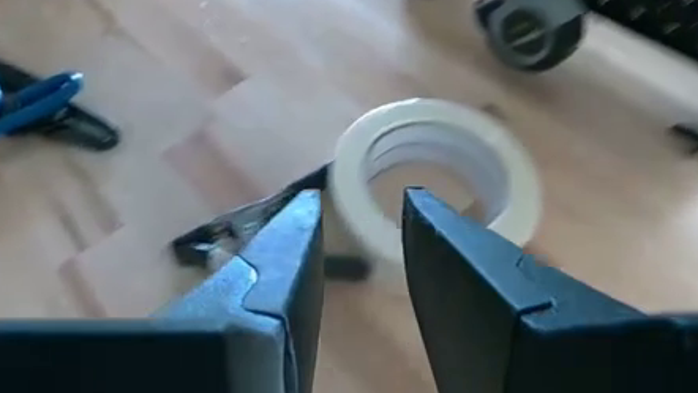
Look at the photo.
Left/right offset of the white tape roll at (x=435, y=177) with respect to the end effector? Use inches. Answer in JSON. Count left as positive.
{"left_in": -2.6}

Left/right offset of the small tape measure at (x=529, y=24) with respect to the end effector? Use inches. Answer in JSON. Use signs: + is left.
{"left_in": -5.1}

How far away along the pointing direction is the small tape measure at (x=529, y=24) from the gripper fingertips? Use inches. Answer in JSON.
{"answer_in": 9.5}

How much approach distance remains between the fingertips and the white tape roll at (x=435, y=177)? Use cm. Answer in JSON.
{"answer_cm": 20.1}

